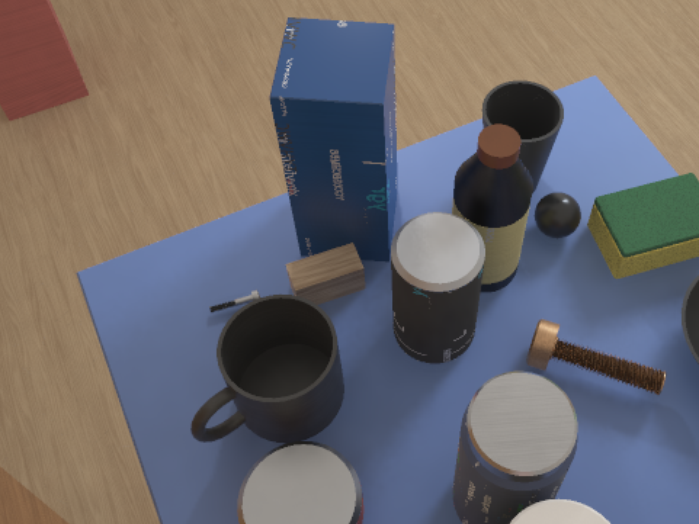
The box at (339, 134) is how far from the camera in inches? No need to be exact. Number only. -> 24
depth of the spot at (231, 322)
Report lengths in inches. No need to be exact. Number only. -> 25
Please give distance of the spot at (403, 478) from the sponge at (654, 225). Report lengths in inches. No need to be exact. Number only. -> 11
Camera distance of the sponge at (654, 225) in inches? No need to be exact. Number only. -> 27
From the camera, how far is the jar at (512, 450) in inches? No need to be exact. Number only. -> 19
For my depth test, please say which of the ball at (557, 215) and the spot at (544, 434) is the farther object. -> ball at (557, 215)
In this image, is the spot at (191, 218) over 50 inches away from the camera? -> yes
